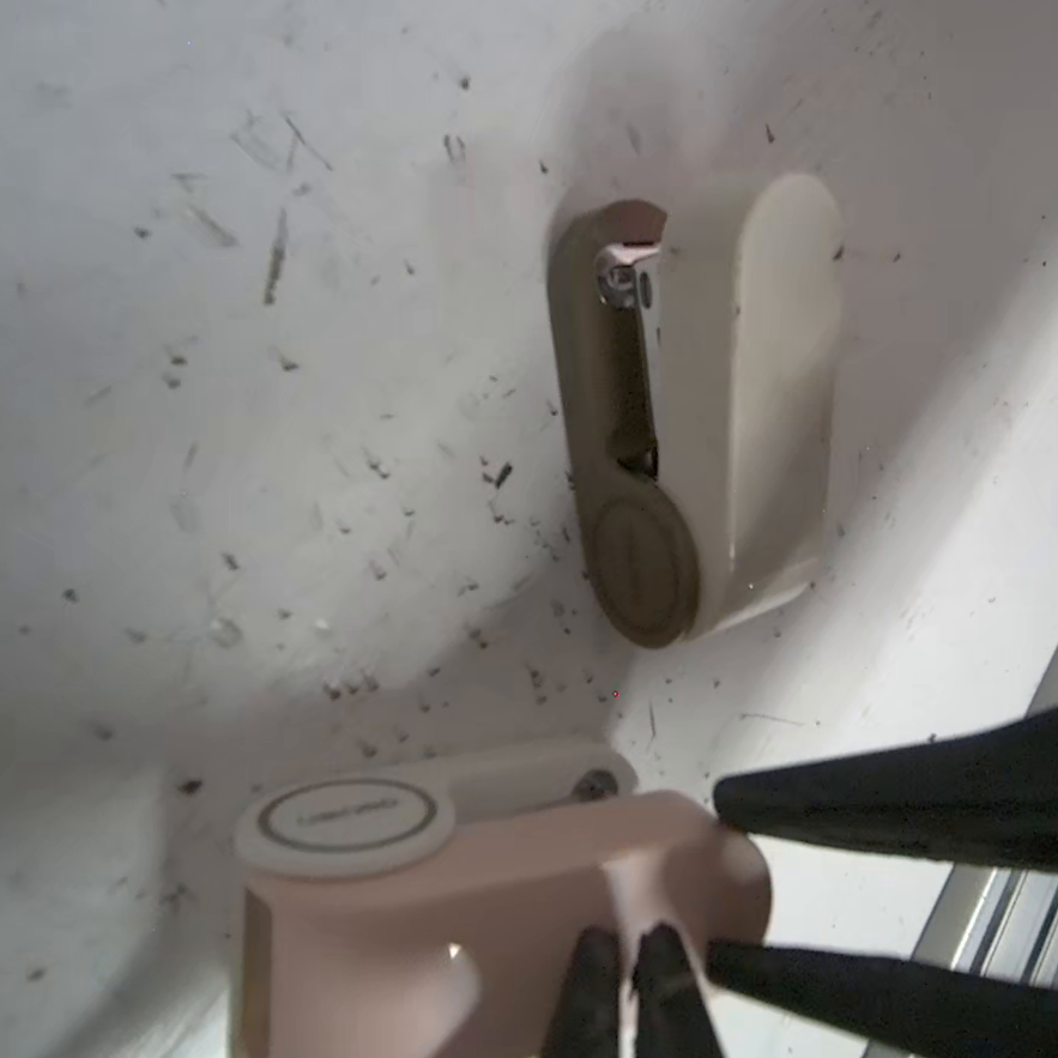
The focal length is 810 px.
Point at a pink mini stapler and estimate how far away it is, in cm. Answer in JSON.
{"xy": [475, 924], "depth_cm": 9.0}
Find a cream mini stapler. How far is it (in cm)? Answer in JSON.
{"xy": [711, 399], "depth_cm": 10.9}
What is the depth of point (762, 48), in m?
0.157
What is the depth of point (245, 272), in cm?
10.2
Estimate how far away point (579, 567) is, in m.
0.137
